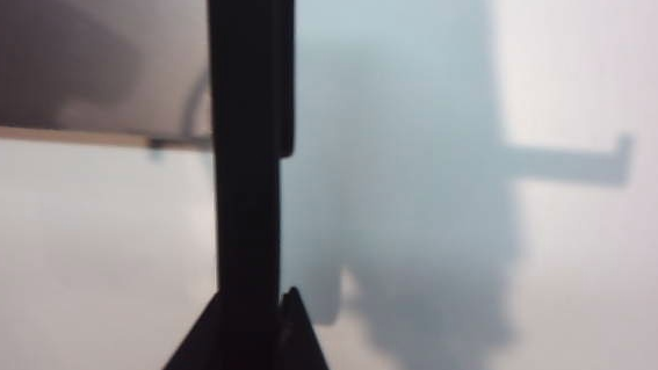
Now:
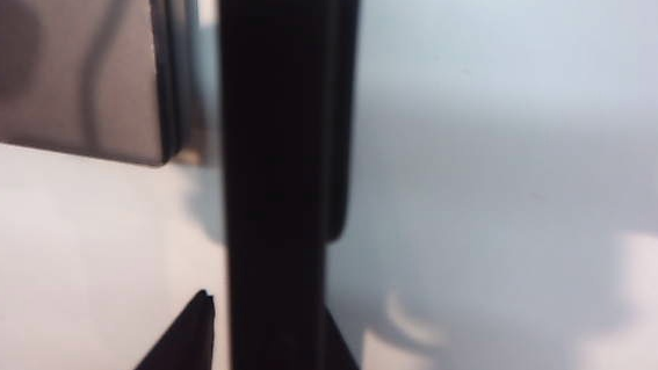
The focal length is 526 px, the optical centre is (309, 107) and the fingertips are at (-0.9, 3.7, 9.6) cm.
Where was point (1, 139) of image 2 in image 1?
[109, 133]
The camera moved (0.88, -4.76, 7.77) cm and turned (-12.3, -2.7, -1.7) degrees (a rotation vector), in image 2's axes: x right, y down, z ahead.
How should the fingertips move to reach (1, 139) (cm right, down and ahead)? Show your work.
Match in image 1: (109, 133)
Lens distortion: small
Without the rotation = (109, 133) rotated by (12.3, 2.7, 1.7) degrees = (135, 14)
Shift in x = 135 − 1 = 134 px
Pixels from centre = 135 − 309 = -174 px
Depth = (focal length × move right − pixels from centre × move ahead) ÷ shift = (526 × 0.88 − (-174) × 7.77) ÷ 134 = (462.88 − (-1351.98)) ÷ 134 = 1814.86 ÷ 134 = 13.5 cm
Right of the camera = (x − centre x) × depth ÷ focal length = (1 − 309) × 13.5 ÷ 526 = -7.9 cm
Down from the camera = (y − centre y) × depth ÷ focal length = (139 − 107) × 13.5 ÷ 526 = 0.8 cm
From the fingertips = (right, down, depth) − fingertips = (-7.9, 0.8, 13.5) − (-0.9, 3.7, 9.6) = (-7.0, -2.9, 3.9) cm
Between the fingers? no
